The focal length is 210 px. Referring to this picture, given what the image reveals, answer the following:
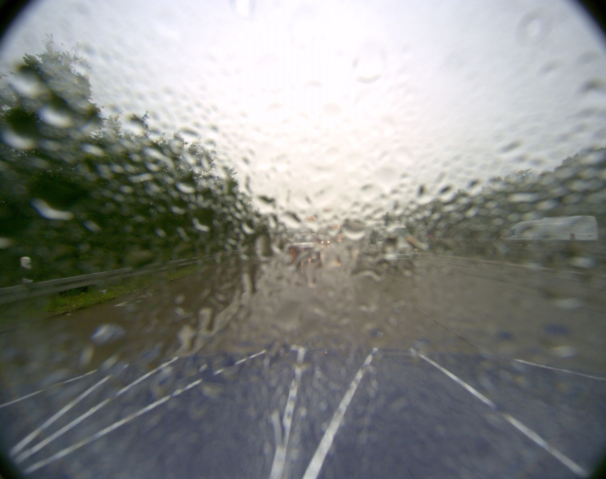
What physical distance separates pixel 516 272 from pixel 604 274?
2381mm

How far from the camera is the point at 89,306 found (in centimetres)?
543

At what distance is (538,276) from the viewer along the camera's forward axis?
822 cm

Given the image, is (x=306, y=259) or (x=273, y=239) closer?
(x=306, y=259)

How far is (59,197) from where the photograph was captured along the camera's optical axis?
8.46 metres

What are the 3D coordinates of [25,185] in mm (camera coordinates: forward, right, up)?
(6971, -9140, 1855)

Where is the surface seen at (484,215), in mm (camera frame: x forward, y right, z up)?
(45936, 38993, 5757)

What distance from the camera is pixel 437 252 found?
18.0 metres

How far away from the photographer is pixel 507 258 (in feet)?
38.4

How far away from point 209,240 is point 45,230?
1359 centimetres

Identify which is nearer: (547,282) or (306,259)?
(547,282)

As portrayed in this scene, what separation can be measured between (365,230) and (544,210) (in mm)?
37548

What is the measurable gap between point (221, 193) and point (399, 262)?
1943 centimetres

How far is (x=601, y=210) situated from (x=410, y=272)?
36.2 m

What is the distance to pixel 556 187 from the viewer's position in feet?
110

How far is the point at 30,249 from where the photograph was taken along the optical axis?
23.1 ft

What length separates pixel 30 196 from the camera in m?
8.00

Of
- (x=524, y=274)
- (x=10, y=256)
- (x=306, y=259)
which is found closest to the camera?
(x=10, y=256)

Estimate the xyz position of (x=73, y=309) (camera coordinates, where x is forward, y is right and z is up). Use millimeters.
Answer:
(5357, -5798, -1698)

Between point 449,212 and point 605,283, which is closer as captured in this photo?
point 605,283

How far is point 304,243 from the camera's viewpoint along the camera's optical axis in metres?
15.3

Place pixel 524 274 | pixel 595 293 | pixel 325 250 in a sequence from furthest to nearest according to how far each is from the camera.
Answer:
pixel 325 250
pixel 524 274
pixel 595 293

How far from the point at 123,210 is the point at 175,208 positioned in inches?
177
